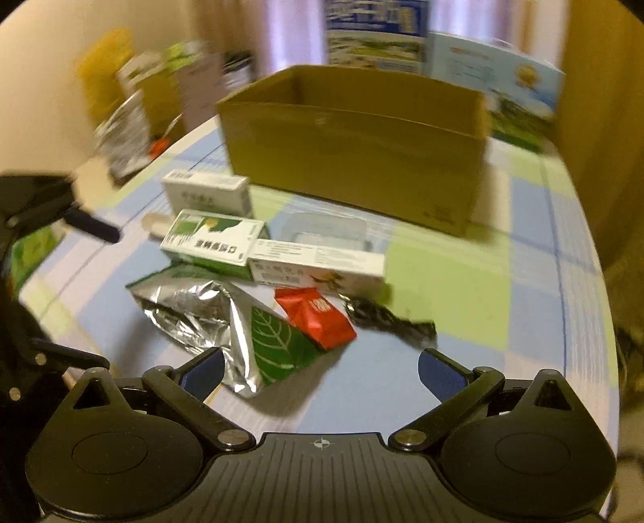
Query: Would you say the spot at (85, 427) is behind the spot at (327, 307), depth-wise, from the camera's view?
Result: no
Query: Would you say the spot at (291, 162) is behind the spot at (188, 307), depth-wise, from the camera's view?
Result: yes
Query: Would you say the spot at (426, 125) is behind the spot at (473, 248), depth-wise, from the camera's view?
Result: no
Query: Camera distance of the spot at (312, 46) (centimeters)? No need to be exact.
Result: 129 centimetres
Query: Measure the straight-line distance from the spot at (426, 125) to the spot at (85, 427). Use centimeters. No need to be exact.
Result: 32 centimetres
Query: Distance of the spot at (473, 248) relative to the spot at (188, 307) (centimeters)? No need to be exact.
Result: 31 centimetres
